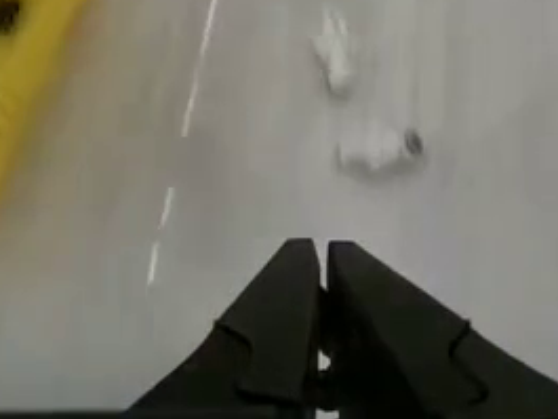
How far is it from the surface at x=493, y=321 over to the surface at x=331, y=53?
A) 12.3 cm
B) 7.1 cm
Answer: A
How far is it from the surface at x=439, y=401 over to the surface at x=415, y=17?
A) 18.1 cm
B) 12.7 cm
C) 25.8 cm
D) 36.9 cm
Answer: C
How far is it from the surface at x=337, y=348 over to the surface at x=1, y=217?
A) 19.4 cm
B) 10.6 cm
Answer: A
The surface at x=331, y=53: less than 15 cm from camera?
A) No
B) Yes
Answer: A
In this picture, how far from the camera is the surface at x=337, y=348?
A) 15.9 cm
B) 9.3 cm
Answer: B
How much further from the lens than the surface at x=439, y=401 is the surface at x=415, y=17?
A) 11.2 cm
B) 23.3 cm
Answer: B
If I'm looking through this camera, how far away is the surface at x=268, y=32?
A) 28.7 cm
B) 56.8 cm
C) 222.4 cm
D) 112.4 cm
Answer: A
